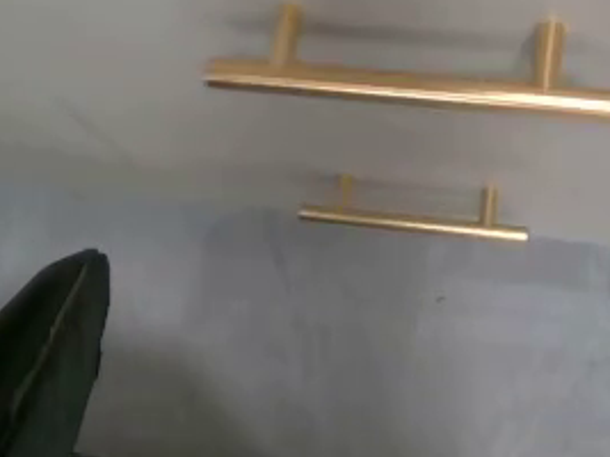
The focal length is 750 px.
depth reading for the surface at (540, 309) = 0.649 m
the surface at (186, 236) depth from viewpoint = 0.684 m
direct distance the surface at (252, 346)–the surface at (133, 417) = 0.128 m
